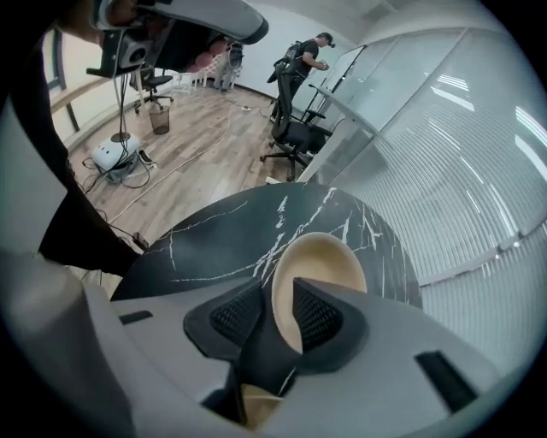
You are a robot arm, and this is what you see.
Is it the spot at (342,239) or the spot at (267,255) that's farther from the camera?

spot at (342,239)

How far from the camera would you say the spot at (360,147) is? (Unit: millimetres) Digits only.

1012

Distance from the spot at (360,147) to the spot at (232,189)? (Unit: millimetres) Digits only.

1249

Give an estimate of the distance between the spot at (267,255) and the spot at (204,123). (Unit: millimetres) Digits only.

1991

